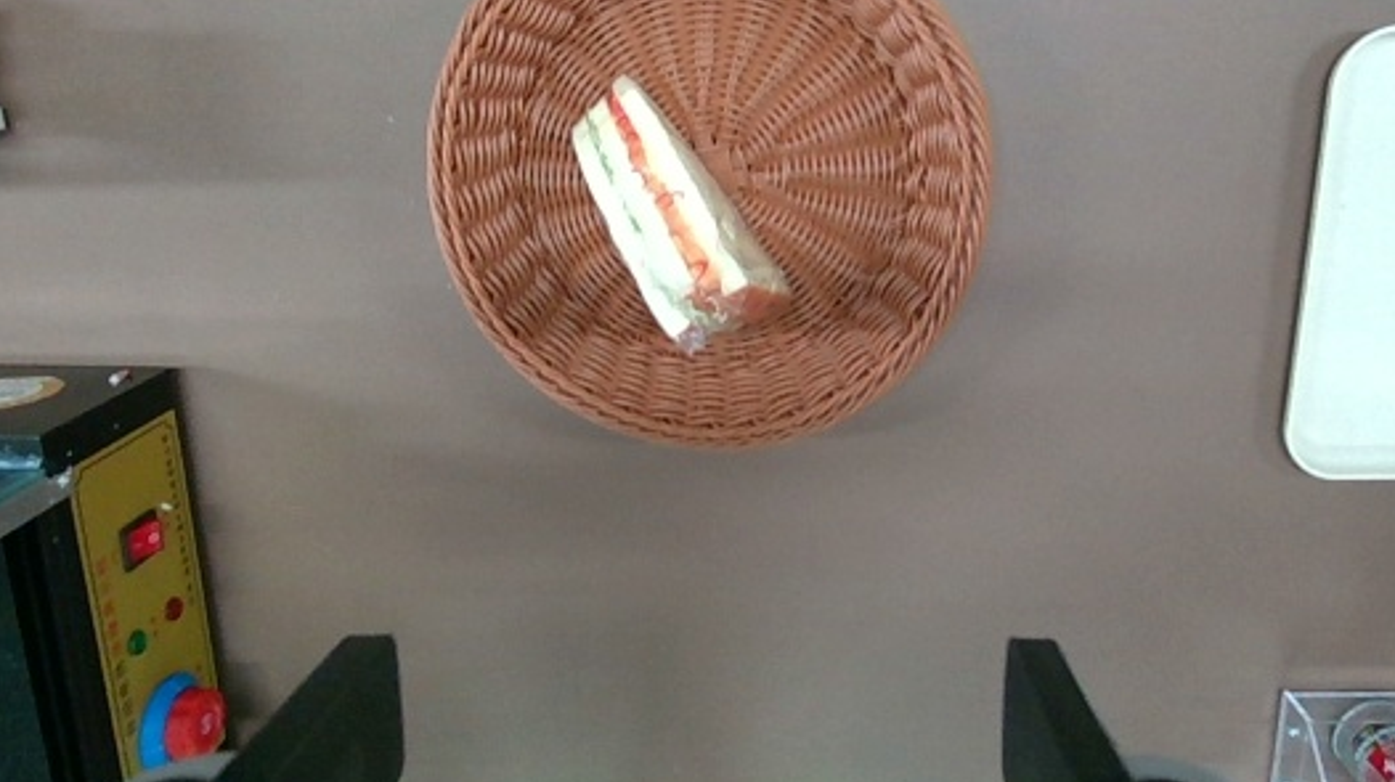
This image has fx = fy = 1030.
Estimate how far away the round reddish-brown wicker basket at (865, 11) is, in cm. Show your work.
Physical span: about 29.1 cm
Edge pixels: (428, 164), (990, 164)
Span in the image = 990 - 428 = 562 px
Depth = focal length * physical span / span in the image = 1030 * 29.1 / 562 = 53.3 cm
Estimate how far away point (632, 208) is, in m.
0.511
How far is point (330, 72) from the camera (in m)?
0.575
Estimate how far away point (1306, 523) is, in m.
0.638
